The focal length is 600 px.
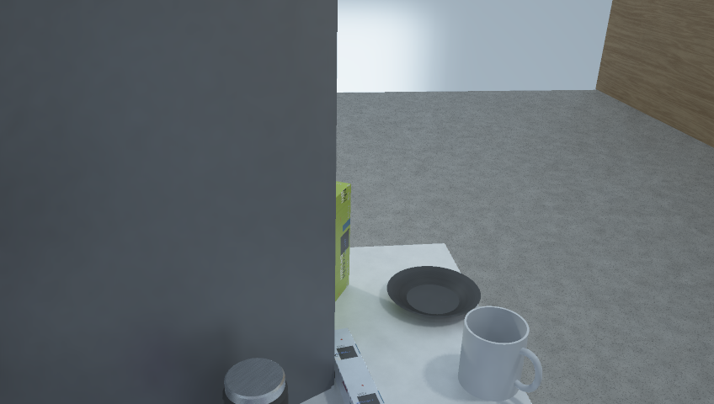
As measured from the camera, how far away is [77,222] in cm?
56.7

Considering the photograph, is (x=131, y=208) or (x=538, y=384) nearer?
(x=131, y=208)

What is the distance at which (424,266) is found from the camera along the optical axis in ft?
3.792

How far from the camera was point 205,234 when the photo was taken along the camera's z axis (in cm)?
65.7

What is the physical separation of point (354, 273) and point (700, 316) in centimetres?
165.6

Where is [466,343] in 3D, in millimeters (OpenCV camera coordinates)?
(156, 203, 858)

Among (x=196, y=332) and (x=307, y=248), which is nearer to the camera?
(x=196, y=332)

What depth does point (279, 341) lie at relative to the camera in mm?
782

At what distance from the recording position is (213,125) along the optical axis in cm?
61.7

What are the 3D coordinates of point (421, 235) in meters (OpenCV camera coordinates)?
(0.294, 0.152, 2.730)

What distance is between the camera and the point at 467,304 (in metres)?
1.060

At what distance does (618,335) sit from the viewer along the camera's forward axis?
82.03 inches

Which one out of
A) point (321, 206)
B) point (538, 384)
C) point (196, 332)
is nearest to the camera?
point (196, 332)

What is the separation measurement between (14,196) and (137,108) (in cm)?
13.1

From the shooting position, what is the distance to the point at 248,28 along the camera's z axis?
0.603 m

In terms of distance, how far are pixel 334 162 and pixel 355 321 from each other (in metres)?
0.387

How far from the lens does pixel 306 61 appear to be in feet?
2.155

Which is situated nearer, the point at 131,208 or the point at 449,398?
the point at 131,208

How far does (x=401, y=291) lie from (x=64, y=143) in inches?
27.31

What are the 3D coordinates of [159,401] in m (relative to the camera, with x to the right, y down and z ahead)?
(-0.231, 0.234, 0.699)

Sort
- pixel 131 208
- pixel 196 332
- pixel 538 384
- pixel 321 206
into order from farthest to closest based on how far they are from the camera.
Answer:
pixel 538 384
pixel 321 206
pixel 196 332
pixel 131 208

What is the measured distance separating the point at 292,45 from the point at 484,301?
5.869ft

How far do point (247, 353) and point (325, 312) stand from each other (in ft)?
0.393
